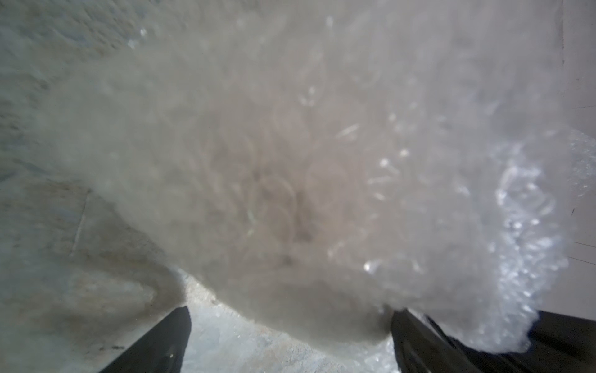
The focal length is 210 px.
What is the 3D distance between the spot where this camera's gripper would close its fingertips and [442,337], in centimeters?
11.0

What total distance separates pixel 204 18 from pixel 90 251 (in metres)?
0.09

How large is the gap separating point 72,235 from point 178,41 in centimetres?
7.6

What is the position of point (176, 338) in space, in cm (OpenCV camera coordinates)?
(-4.8, 5.7, 8.5)

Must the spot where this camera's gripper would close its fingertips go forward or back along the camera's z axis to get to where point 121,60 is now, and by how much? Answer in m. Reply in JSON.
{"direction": "back", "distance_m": 0.023}

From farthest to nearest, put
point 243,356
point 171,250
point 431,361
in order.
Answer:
1. point 243,356
2. point 171,250
3. point 431,361

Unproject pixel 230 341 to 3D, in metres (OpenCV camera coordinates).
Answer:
(-0.034, 0.077, 0.113)

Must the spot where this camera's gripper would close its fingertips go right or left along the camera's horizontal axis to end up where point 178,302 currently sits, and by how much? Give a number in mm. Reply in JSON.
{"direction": "left", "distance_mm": 52}

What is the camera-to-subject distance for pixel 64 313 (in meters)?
0.08

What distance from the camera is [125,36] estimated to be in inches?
2.80

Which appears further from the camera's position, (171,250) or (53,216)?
(171,250)

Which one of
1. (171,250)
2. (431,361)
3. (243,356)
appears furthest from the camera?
(243,356)

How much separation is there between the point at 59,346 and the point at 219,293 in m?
0.06

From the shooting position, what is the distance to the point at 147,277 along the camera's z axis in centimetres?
8.8

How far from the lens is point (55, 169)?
6.9 centimetres

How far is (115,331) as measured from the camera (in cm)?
8.5

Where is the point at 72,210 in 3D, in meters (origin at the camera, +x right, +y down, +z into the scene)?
(-0.077, 0.007, 0.072)

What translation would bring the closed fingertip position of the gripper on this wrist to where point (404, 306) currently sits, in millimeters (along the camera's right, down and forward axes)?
(65, 12, 25)

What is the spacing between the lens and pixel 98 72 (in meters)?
0.07

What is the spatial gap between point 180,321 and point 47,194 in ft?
0.21

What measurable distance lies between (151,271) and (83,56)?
76mm

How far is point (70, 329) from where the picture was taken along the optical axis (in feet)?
0.26

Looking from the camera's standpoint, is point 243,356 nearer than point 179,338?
No

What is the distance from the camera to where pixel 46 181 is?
68 millimetres

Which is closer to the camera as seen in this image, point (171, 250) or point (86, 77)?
point (86, 77)

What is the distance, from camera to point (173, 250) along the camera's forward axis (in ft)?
0.30
